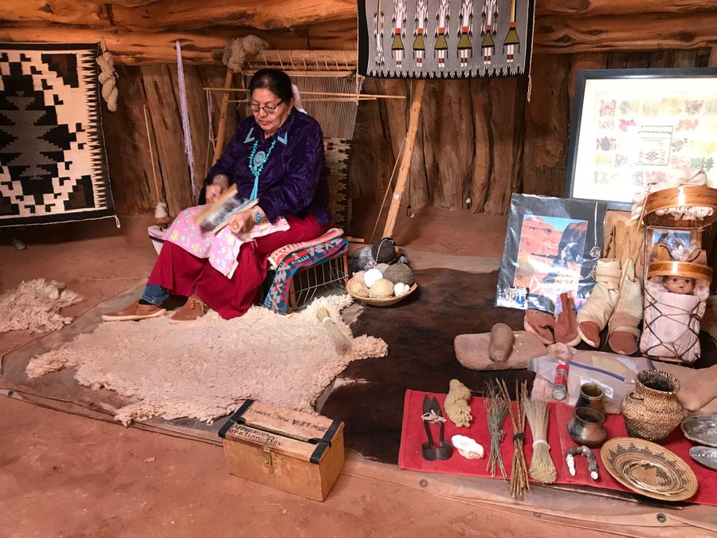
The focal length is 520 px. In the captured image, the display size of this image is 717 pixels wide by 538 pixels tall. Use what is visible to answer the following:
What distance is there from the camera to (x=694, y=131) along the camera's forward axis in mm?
2686

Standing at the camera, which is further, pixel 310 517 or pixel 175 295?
pixel 175 295

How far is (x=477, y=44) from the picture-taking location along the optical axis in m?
2.89

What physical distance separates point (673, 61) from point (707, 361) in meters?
1.89

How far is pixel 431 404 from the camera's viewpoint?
6.95ft

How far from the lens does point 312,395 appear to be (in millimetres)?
2232

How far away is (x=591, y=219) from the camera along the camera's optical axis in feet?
9.29

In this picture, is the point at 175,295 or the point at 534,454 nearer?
the point at 534,454

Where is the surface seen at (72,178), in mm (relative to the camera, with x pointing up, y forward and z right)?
(653, 3760, -2059)

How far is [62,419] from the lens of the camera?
2.24 meters

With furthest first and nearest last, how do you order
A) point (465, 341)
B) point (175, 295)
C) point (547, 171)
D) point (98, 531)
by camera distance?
point (547, 171), point (175, 295), point (465, 341), point (98, 531)

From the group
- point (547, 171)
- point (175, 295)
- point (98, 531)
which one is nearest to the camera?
point (98, 531)

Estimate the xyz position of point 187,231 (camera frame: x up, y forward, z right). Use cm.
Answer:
(20, 282, -92)

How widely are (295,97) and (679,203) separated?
2.05m

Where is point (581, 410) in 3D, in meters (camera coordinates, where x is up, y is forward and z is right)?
(-0.52, 1.90, 0.81)

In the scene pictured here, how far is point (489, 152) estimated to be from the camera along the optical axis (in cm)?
413

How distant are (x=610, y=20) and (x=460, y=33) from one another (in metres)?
0.95

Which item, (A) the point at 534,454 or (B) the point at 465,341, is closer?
(A) the point at 534,454

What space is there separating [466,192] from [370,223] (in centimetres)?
86

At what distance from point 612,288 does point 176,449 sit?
224 cm

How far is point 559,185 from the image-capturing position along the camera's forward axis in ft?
13.1

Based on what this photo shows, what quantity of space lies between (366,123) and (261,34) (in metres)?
1.09

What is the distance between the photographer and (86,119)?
3707mm
